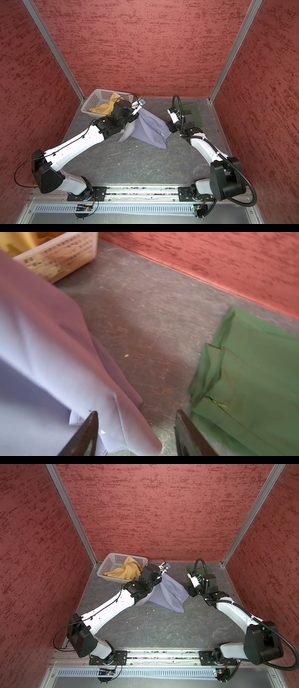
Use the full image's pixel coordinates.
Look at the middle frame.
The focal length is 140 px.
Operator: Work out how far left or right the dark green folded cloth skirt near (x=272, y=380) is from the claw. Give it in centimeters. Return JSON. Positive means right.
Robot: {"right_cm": 23.2}
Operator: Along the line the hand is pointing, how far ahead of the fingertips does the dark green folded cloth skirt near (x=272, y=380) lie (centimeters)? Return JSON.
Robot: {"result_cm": 12.3}
